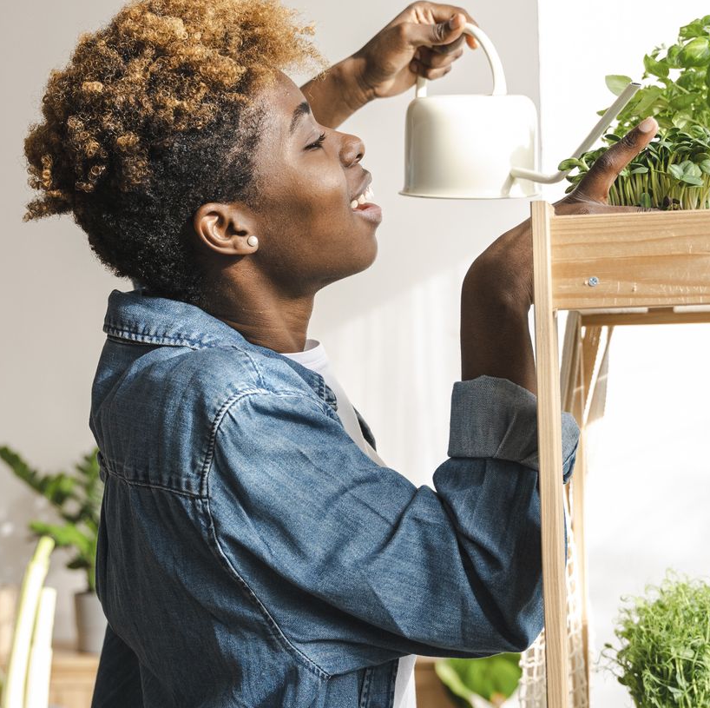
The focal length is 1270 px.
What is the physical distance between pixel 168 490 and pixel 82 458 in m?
3.12

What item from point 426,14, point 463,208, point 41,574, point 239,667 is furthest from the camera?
point 463,208

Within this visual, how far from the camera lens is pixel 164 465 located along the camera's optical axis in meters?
0.90

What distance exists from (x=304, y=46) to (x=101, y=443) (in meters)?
0.38

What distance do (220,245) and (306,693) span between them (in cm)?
35

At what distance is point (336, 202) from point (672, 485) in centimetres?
74

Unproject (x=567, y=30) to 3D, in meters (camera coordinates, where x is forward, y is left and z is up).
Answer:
(1.57, -0.26, 0.40)

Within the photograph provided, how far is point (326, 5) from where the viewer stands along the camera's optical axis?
3.83 meters

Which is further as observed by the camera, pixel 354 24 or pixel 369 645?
pixel 354 24

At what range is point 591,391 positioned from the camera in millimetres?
1272

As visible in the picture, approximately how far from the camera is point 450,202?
148 inches

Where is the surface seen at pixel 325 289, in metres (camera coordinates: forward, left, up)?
(3.87, 0.09, 0.19)

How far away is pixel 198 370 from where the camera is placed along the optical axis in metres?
0.91

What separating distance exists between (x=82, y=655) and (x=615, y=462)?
2366mm

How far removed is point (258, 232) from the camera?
101 centimetres

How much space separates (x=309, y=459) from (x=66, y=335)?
10.6ft

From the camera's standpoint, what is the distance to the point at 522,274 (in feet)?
2.91

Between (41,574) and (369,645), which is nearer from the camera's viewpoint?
(369,645)

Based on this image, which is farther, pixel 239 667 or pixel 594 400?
pixel 594 400

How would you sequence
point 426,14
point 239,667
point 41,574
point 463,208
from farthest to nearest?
1. point 463,208
2. point 41,574
3. point 426,14
4. point 239,667

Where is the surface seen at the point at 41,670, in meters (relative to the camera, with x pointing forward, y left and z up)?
(2.25, 0.54, -0.55)

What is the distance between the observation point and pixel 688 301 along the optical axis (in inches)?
33.2

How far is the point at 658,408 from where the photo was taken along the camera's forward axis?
62.7 inches
